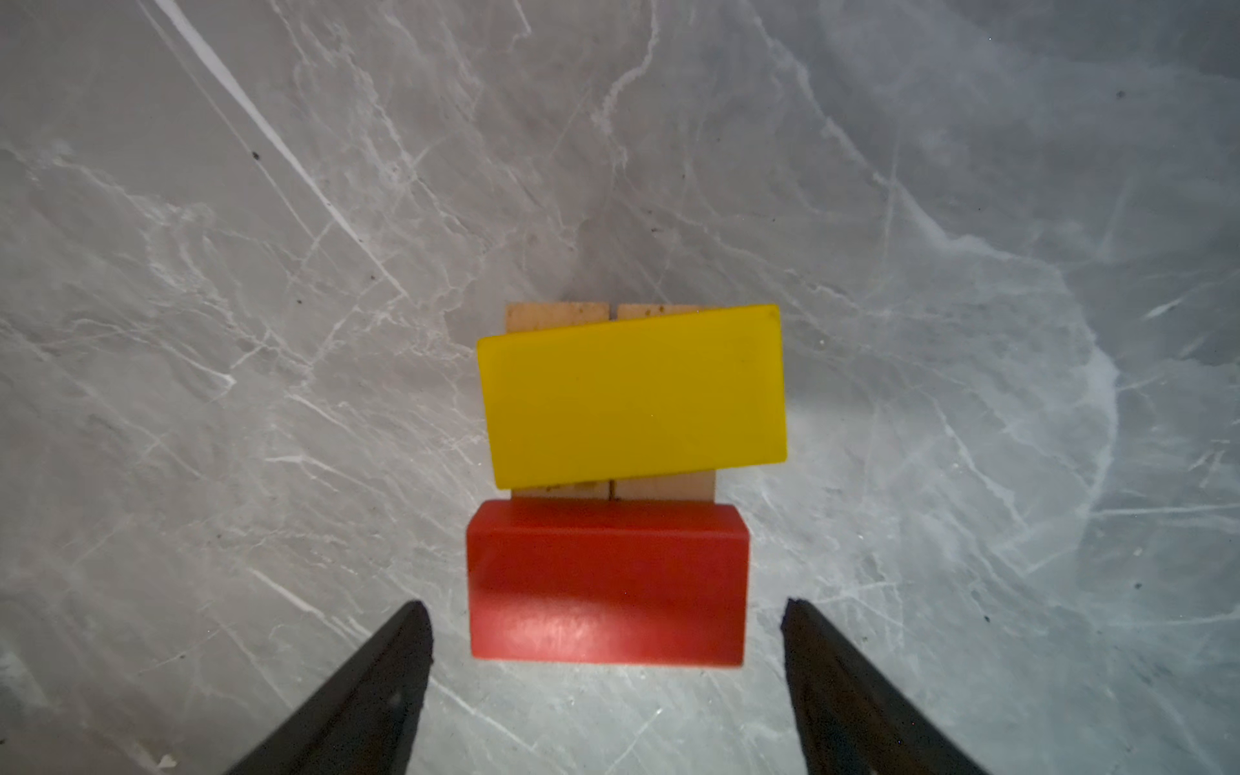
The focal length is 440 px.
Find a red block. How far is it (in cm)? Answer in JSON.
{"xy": [613, 582], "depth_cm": 9.2}
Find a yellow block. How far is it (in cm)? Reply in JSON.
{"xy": [648, 396], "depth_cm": 8.6}
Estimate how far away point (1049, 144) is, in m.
0.132
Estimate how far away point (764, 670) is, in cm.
15.9
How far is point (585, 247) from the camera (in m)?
0.142
